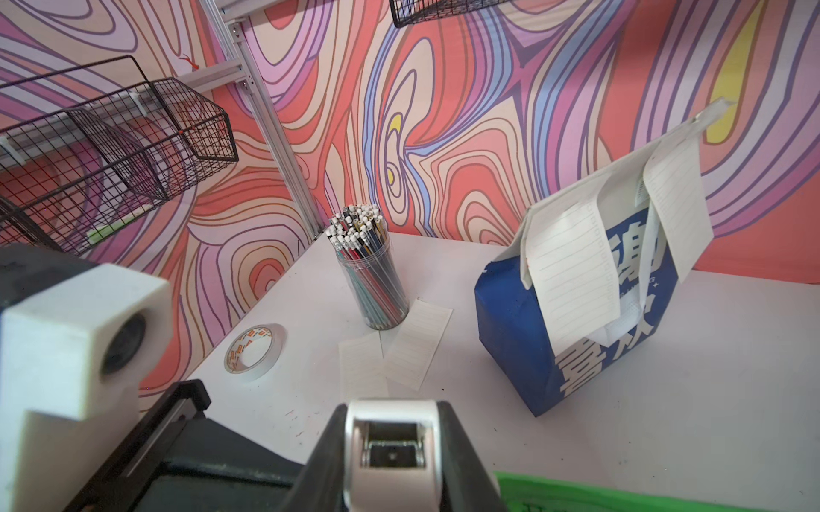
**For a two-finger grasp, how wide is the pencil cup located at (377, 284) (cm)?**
7.2 cm

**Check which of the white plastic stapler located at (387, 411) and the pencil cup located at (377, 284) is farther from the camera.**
the pencil cup

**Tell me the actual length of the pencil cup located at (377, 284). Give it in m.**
0.202 m

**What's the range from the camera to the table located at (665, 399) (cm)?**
32.7 cm

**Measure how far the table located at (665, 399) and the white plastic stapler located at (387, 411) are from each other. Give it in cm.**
40.8 cm

